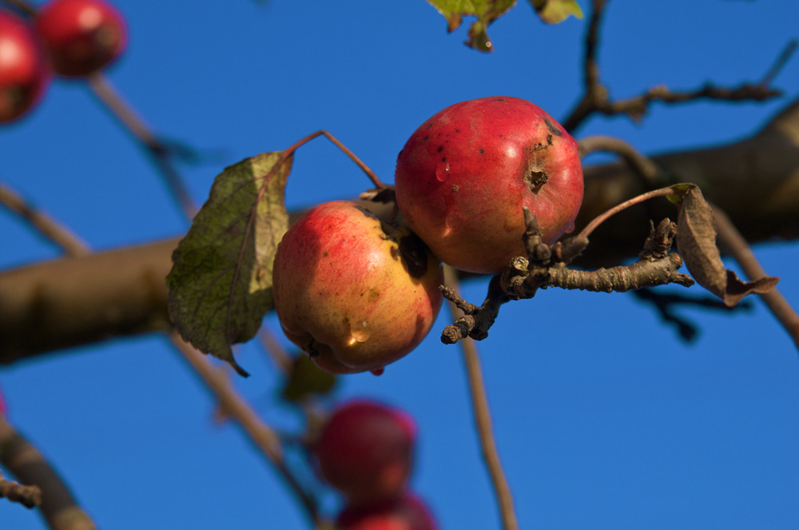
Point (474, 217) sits 296 mm from the camera.
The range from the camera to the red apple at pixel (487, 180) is 296 mm.
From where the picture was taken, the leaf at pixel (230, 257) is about 350 mm away.
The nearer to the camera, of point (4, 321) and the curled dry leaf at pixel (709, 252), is the curled dry leaf at pixel (709, 252).
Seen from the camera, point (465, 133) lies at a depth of 300 mm.
